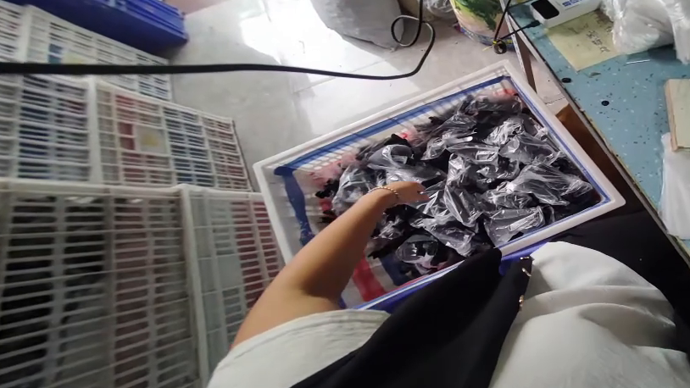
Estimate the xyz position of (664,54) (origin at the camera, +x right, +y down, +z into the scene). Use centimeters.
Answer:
(43.8, -29.5, 22.0)

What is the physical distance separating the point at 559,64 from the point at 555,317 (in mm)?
480

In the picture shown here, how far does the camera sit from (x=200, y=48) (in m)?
2.105

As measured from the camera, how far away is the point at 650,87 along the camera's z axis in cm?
23.7

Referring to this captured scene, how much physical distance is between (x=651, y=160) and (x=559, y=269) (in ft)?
0.900

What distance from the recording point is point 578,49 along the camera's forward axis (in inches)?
12.37

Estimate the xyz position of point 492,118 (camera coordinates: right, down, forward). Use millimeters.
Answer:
(364, -295, 755)

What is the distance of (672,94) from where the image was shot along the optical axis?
0.204m

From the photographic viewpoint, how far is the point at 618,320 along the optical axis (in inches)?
8.85

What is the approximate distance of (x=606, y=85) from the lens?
0.284 metres

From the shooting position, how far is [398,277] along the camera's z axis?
3.819 ft

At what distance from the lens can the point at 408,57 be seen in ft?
4.481

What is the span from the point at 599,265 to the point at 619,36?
0.501 metres

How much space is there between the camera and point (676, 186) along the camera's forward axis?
0.211 m

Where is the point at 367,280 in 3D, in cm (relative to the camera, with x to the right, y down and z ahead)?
(6.2, 35.9, 103.9)

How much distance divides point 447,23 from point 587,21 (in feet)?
3.574

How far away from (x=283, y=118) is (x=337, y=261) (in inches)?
62.69
